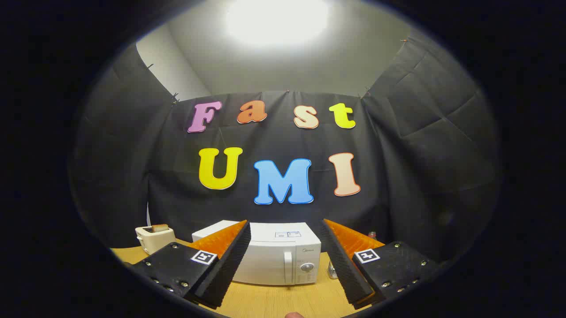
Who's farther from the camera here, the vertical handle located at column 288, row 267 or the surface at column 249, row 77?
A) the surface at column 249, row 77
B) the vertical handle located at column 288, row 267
A
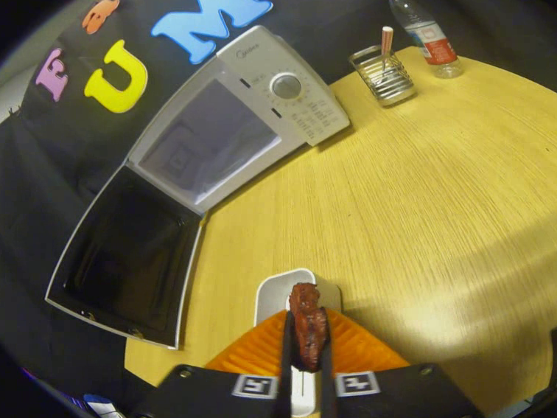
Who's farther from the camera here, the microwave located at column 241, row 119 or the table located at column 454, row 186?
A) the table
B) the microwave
B
